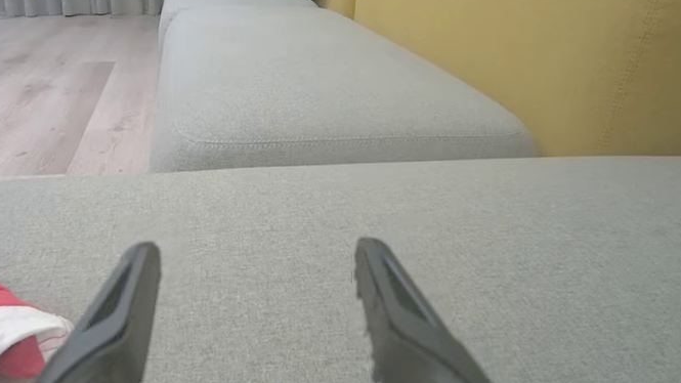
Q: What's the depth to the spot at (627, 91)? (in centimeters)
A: 73.3
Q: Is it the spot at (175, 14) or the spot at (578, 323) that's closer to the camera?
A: spot at (578, 323)
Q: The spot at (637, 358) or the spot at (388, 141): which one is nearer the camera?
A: spot at (637, 358)
